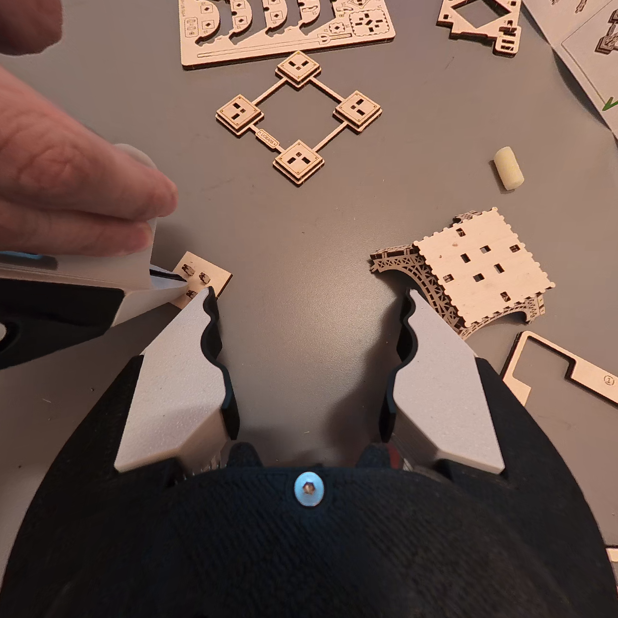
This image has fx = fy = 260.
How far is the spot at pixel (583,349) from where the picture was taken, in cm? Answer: 14.0
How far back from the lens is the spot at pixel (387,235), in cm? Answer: 16.0
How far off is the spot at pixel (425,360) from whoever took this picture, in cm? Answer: 8.4
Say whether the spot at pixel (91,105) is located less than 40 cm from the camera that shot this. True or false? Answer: true
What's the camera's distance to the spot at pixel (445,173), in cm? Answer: 17.0
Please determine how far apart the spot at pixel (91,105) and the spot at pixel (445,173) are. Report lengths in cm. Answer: 25.8
